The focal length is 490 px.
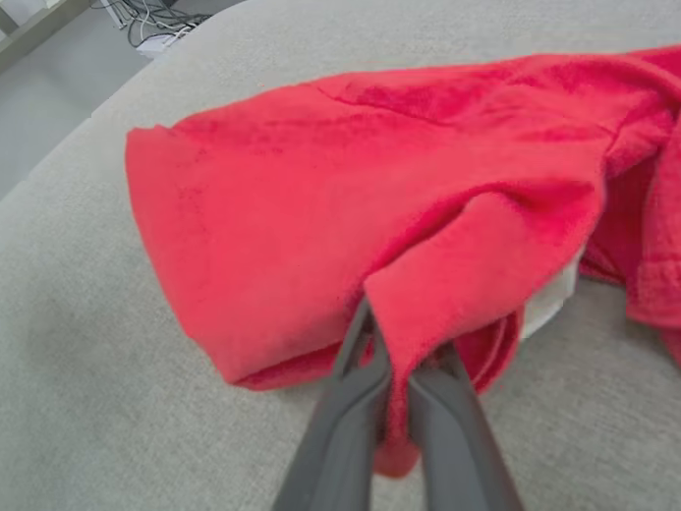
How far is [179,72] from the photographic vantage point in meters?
0.487

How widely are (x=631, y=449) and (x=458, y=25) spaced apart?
290 millimetres

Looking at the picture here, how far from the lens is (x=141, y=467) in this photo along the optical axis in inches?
8.39

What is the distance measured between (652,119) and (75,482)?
0.899 feet

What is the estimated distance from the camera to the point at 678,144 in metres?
0.118

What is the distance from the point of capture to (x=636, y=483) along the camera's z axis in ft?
0.397

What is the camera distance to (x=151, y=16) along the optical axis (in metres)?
1.911

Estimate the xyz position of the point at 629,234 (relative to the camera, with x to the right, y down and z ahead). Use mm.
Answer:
(89, -7, 139)

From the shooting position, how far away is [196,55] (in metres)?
0.505

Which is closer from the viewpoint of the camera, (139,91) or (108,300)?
(108,300)

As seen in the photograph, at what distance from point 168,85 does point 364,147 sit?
0.352 meters

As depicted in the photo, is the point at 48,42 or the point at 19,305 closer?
the point at 19,305

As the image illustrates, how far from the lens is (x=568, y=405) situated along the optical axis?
0.141 meters

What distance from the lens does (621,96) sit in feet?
0.427

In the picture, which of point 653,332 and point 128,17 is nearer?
point 653,332

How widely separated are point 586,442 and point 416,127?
4.68 inches

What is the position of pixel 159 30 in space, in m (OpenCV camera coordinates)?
(-0.638, -0.800, 1.825)
